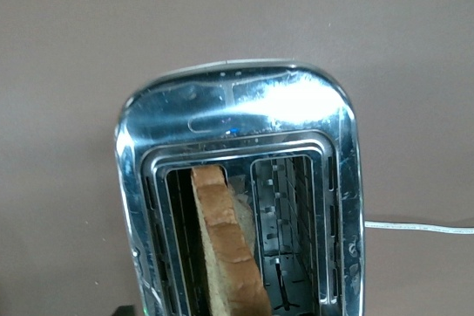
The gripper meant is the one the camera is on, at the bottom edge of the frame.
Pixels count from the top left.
How much farther forward along the tool axis is the chrome two-slot toaster than the fingertips, in centimetres? Return JSON. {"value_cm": 4.1}
Is it a move to the right to line the TCP up with the chrome two-slot toaster? Return JSON. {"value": true}
How far should the fingers shift up or down, in the wrist frame, to be in line with the chrome two-slot toaster, in centimetres? Return JSON. Use signs: + is up. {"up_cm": 9.5}
